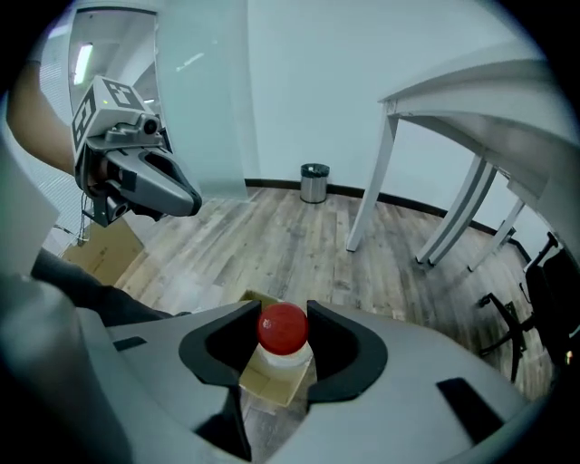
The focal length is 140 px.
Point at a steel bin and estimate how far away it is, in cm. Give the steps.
Pixel: (314, 184)
Edge pixels: (300, 182), (326, 184)
Apparent span = √((326 - 300)² + (184 - 182)²) = 26 px
Actual span ≈ 21.7 cm
Depth = focal length · actual span / apparent span = 140 · 21.7 / 26 = 116.8 cm
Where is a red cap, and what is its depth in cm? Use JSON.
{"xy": [283, 329], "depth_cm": 8.7}
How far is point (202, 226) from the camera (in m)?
1.009
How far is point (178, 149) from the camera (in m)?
1.099
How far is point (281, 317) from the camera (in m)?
0.095
